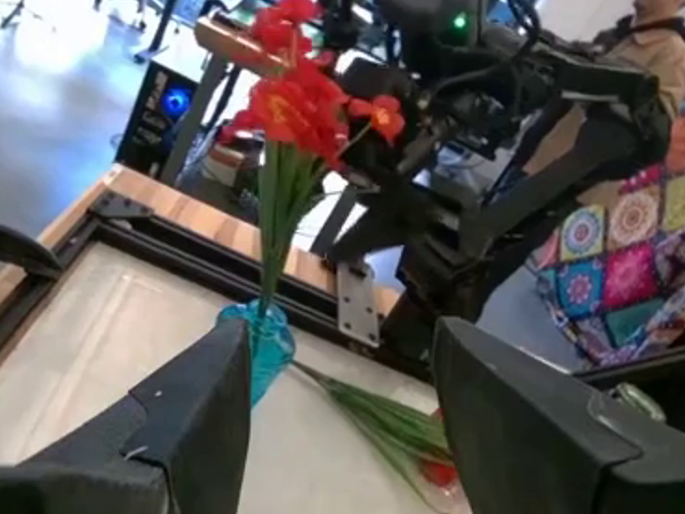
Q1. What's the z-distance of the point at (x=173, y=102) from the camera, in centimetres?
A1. around 239 centimetres

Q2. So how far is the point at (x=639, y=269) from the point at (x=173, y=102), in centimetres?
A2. around 239 centimetres

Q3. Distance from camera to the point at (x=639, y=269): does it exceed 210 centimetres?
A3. yes

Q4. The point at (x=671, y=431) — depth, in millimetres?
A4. around 69 millimetres

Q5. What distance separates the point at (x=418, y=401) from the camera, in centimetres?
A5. around 66 centimetres

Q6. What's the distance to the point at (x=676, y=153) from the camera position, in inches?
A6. around 125 inches

